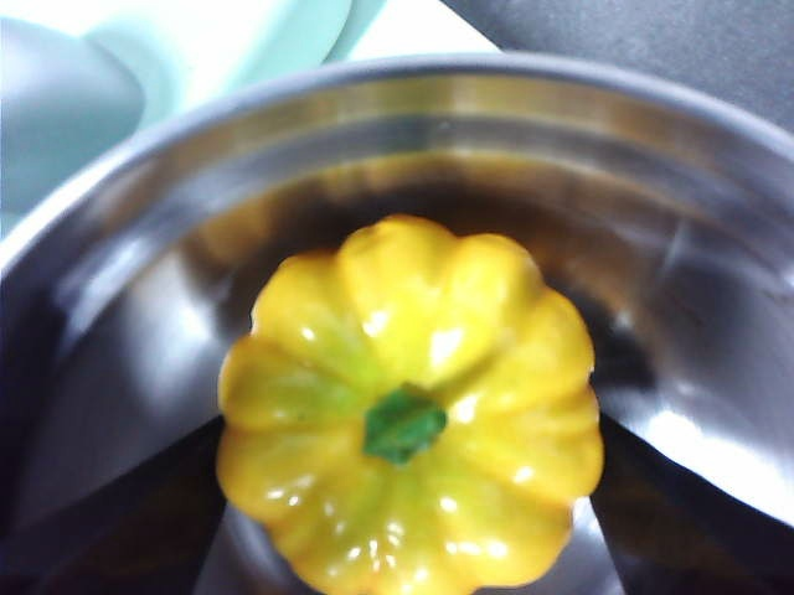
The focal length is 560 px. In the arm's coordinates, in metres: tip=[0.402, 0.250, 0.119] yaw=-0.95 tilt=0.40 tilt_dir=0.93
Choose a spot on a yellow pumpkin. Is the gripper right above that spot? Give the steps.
Yellow pumpkin: at (411, 409)
Going straight down, the gripper lands at: (411, 429)
Error right in the picture ≈ 0.003 m
Error up in the picture ≈ 0.009 m
Picture right, in the arm's axes = (cos(yaw), sin(yaw)) = (cos(-0.95), sin(-0.95)) = (0.582, -0.813)
Picture up, in the arm's axes = (-sin(yaw), cos(yaw)) = (0.813, 0.582)
Move = error right × picture right + error up × picture up = 0.003 × (0.582, -0.813) + 0.009 × (0.813, 0.582) = (0.009, 0.003) m
Goal = tip + move = (0.402, 0.250) + (0.009, 0.003) = (0.411, 0.253) m
Length of the move = √(0.009² + 0.003²) = 0.009 m
Lined up (within 0.02 m)? 0.009 < 0.02, so yes
